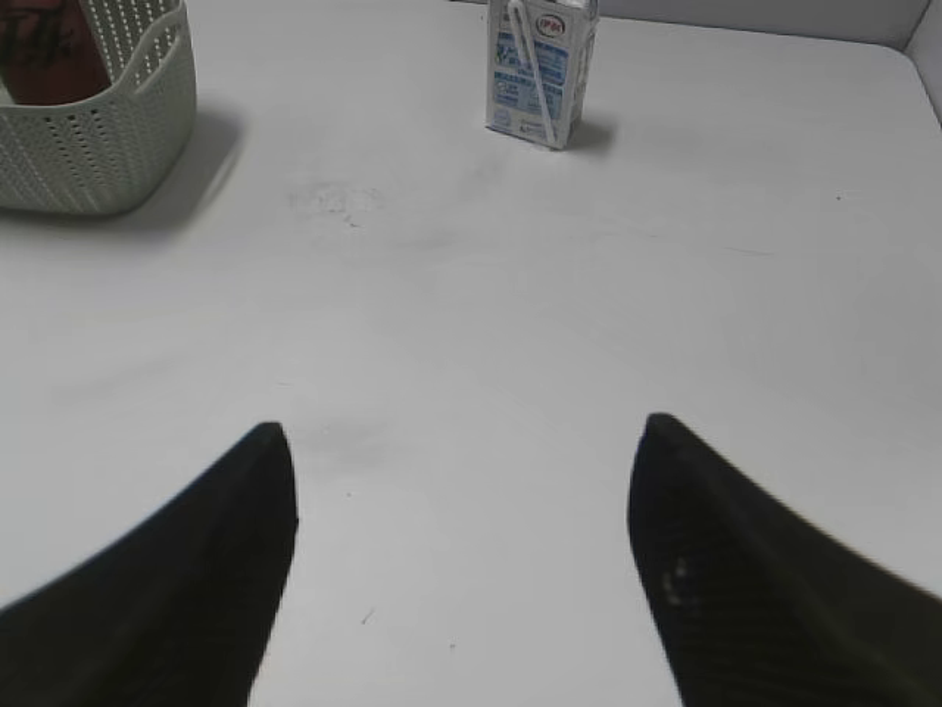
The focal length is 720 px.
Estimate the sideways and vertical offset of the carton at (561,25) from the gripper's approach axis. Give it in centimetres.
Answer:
Right by 6.9 centimetres / up by 5.6 centimetres
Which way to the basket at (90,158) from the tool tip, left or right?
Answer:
Left
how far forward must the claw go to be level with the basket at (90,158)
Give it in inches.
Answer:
12.9 inches
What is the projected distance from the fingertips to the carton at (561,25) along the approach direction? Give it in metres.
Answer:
0.409 metres
